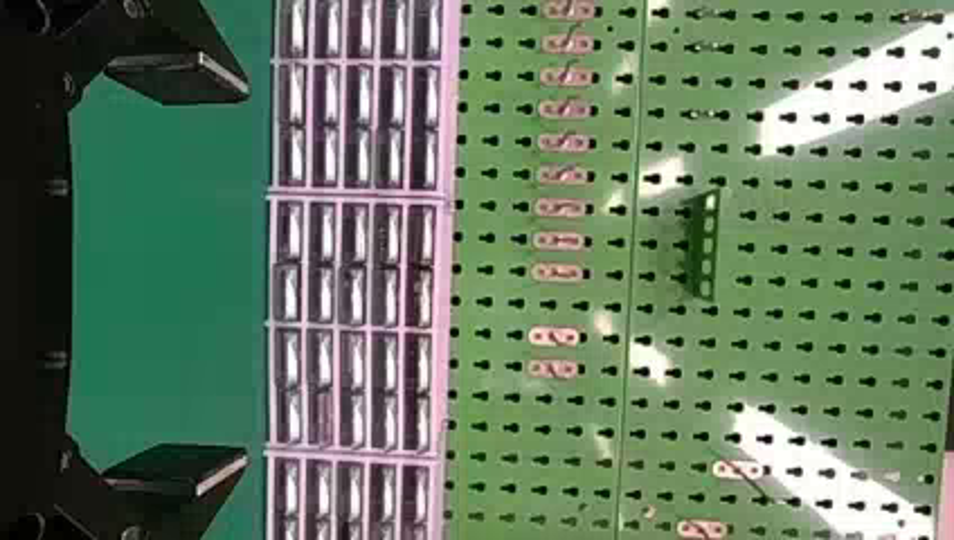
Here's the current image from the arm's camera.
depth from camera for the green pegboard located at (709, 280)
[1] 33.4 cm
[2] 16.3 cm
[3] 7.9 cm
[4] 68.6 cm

4

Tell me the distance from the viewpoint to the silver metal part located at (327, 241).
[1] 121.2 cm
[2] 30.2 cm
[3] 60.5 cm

3

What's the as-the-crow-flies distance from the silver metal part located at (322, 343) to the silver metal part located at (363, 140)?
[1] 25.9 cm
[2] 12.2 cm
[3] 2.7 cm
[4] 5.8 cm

1

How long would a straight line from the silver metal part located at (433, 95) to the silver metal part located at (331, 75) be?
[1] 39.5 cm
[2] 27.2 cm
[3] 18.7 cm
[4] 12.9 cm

4

